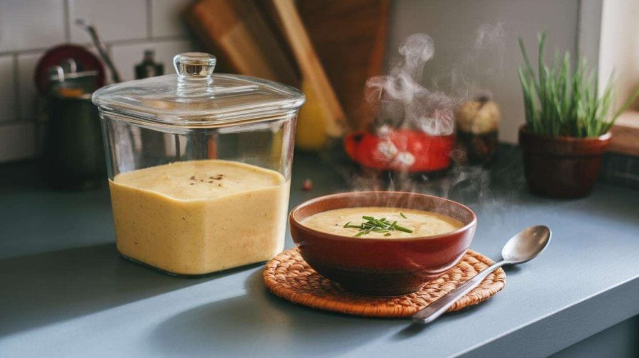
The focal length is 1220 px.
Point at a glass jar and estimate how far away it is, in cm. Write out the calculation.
Position in the image: (198, 167)
Endpoints: (194, 52), (202, 272)
Size in pixels = √((202 − 194)² + (272 − 52)²) = 220 px
Real size ≈ 19.1 cm
Distance = focal length × real size / size in pixels = 1220 × 19.1 / 220 = 105.9 cm
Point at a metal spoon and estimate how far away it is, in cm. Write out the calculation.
Position in the image: (510, 256)
Endpoints: (415, 321), (550, 229)
Size in pixels = √((550 − 415)² + (321 − 229)²) = 163 px
Real size ≈ 14.6 cm
Distance = focal length × real size / size in pixels = 1220 × 14.6 / 163 = 109.3 cm
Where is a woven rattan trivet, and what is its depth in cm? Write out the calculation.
Position in the image: (341, 300)
Endpoints: (268, 287), (502, 287)
Size in pixels = 502 − 268 = 234 px
Real size ≈ 19.3 cm
Distance = focal length × real size / size in pixels = 1220 × 19.3 / 234 = 100.6 cm
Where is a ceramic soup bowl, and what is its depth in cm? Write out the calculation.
Position in the image: (382, 254)
Endpoints: (295, 242), (469, 245)
Size in pixels = √((469 − 295)² + (245 − 242)²) = 174 px
Real size ≈ 13.8 cm
Distance = focal length × real size / size in pixels = 1220 × 13.8 / 174 = 96.8 cm
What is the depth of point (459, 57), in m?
1.494
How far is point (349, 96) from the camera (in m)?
1.577
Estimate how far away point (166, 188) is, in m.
1.045
